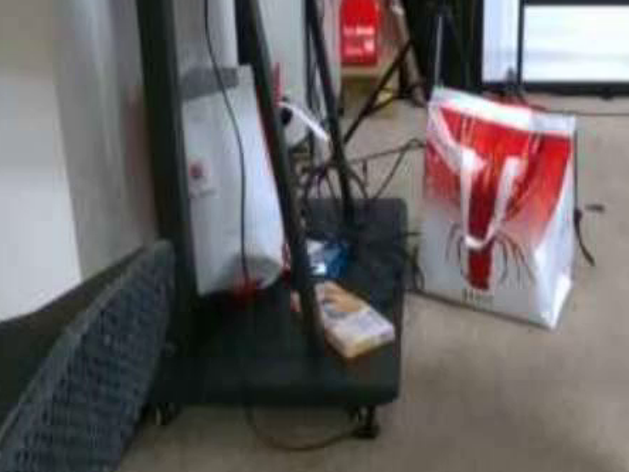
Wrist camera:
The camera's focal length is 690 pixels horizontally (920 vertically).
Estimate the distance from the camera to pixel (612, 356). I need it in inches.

46.9 inches

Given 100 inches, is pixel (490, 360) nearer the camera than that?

yes

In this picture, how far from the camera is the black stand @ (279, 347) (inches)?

44.6 inches

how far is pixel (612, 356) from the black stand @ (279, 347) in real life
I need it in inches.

23.5 inches

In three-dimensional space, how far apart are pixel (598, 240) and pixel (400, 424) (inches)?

31.5 inches

